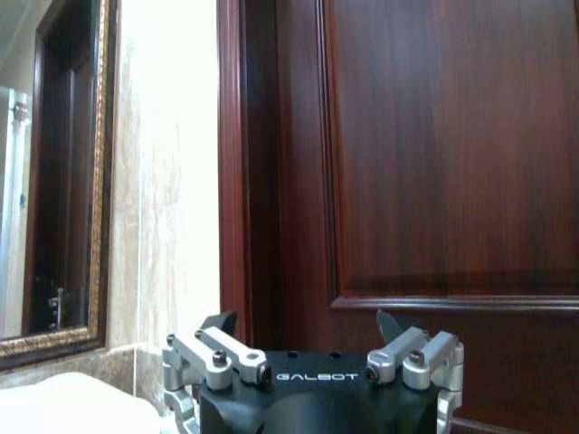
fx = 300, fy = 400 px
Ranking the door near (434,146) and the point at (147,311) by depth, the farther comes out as the point at (147,311).
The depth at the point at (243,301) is 58.3 centimetres.
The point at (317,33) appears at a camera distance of 67.1 centimetres.
